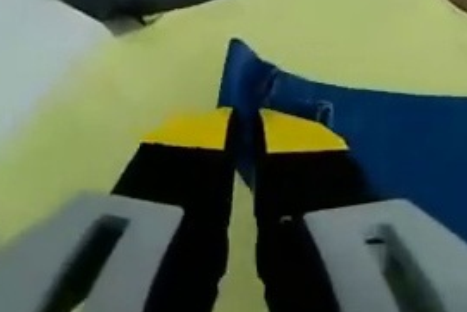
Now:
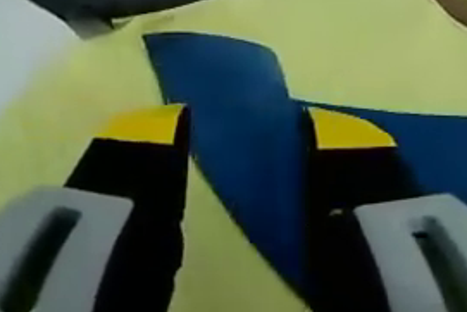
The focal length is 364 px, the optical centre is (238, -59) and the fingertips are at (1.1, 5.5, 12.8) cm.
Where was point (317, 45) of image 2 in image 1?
[326, 34]
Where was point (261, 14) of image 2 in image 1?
[273, 8]
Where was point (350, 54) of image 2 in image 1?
[356, 41]
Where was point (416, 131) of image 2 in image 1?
[417, 114]
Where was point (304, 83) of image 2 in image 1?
[314, 68]
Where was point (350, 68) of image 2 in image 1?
[356, 54]
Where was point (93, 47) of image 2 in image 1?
[126, 43]
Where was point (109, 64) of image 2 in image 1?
[141, 58]
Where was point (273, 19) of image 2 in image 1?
[285, 13]
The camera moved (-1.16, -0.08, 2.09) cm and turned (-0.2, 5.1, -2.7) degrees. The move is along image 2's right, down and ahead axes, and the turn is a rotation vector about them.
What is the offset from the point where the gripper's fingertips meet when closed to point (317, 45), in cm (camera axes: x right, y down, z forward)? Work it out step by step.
Match in image 1: (326, 34)
Lens distortion: small
Without the rotation = (326, 34) rotated by (0.2, -5.1, 2.7) degrees = (288, 34)
Disparity in x = 288 - 317 = -29 px
Pixels from centre = 288 - 238 = 50 px
Depth = (focal length * move right - pixels from centre * move ahead) / disparity = (364 * (-1.16) - 50 * 2.09) / (-29) = (-422.24 - 104.5) / (-29) = -526.74 / (-29) = 18.2 cm
Right of the camera: about 4.1 cm
Down from the camera: about 5.4 cm
Offset = (right, down, depth) - fingertips = (4.1, 5.4, 18.2) - (1.1, 5.5, 12.8) = (3.0, -0.1, 5.4) cm
Is that point where the fingertips would close? no
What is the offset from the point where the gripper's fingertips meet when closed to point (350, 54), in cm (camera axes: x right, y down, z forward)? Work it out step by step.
Match in image 1: (356, 41)
Lens distortion: large, but it has little effect on this depth
Without the rotation = (356, 41) rotated by (0.2, -5.1, 2.7) degrees = (316, 42)
Disparity in x = 316 - 350 = -34 px
Pixels from centre = 316 - 238 = 78 px
Depth = (focal length * move right - pixels from centre * move ahead) / disparity = (364 * (-1.16) - 78 * 2.09) / (-34) = (-422.24 - 163.02) / (-34) = -585.26 / (-34) = 17.2 cm
Right of the camera: about 5.7 cm
Down from the camera: about 5.7 cm
Offset = (right, down, depth) - fingertips = (5.7, 5.7, 17.2) - (1.1, 5.5, 12.8) = (4.6, 0.2, 4.4) cm
Is that point where the fingertips would close? no
